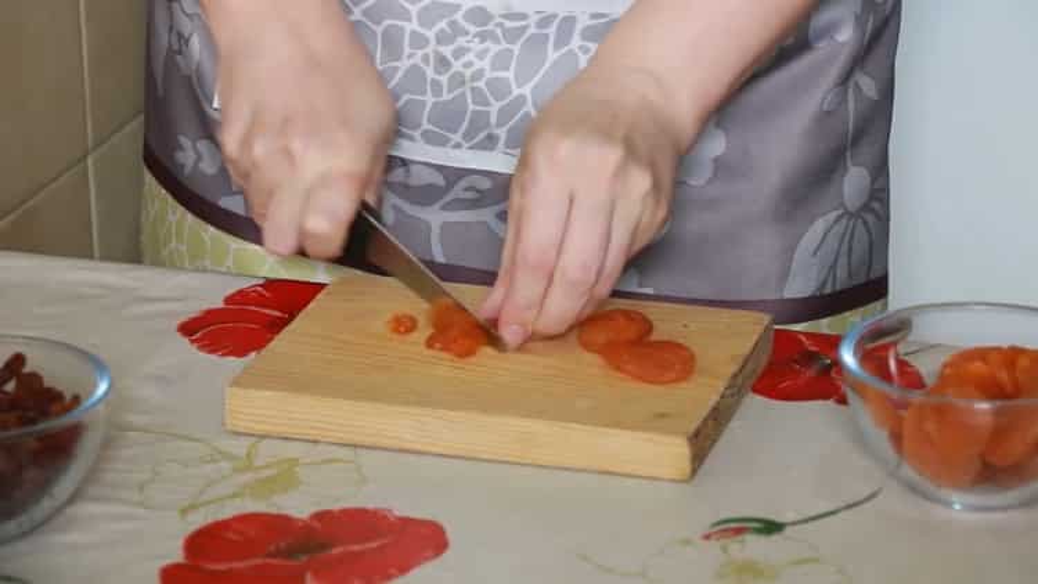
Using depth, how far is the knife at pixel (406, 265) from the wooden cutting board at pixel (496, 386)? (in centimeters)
11.4 cm.
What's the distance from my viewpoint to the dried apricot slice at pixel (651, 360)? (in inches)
49.3 in.
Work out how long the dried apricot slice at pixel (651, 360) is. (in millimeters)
50 mm.
